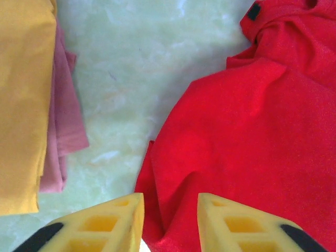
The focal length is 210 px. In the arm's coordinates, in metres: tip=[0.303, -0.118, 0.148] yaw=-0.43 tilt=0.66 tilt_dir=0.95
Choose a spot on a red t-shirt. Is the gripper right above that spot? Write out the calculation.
Red t-shirt: at (252, 131)
Going straight down, the gripper lands at: (155, 172)
Gap right in the picture ≈ 0.090 m
Gap up in the picture ≈ 0.039 m
Picture right, in the arm's axes = (cos(yaw), sin(yaw)) = (cos(-0.43), sin(-0.43)) = (0.909, -0.417)
Picture up, in the arm's axes = (-sin(yaw), cos(yaw)) = (0.417, 0.909)
Move = gap right * picture right + gap up * picture up = 0.090 * (0.909, -0.417) + 0.039 * (0.417, 0.909) = (0.098, -0.002) m
New position = tip + move = (0.303, -0.118) + (0.098, -0.002) = (0.401, -0.120) m
Distance to move = sqrt(0.098^2 + (-0.002)^2) = 0.098 m
Lined up (within 0.02 m)? 0.098 >= 0.02, so no
